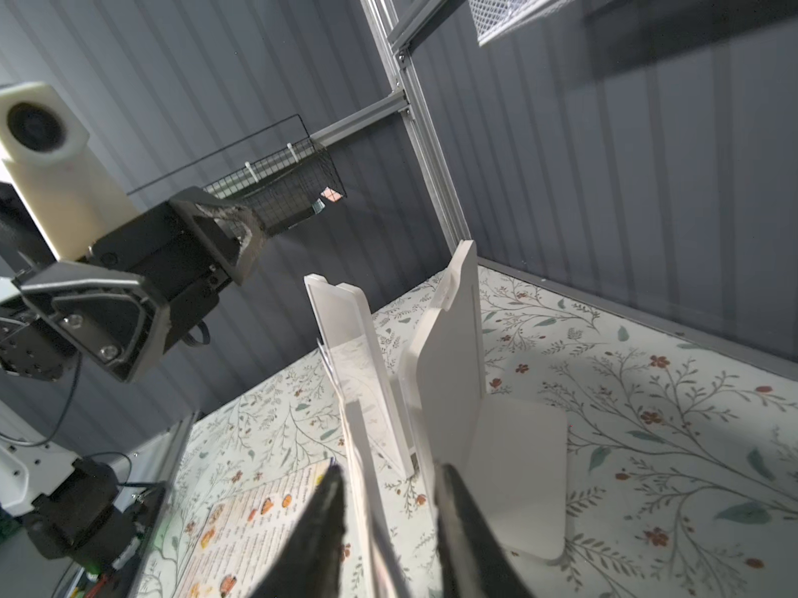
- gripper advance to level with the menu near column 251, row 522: 19.7 cm
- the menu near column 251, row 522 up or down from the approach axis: down
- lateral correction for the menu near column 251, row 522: left
